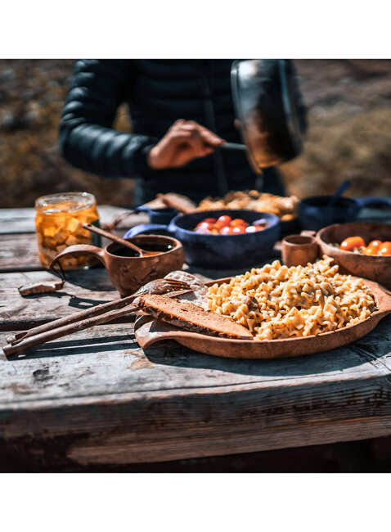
Depth-wise, the brown wooden cup located at (134, 266) or the metal pot: which comes first? Answer: the brown wooden cup
Out of the brown wooden cup located at (134, 266) and the blue ceramic bowl located at (218, 244), which has the greater longest dimension? Answer: the blue ceramic bowl
The blue ceramic bowl located at (218, 244) or the cooked pasta located at (293, 299), which one's closer? Answer: the cooked pasta
The metal pot, length end to end? In centimeters, please. Answer: approx. 15.2 cm
The cooked pasta located at (293, 299): how long? In centimeters, please. Answer: approx. 18.6 cm
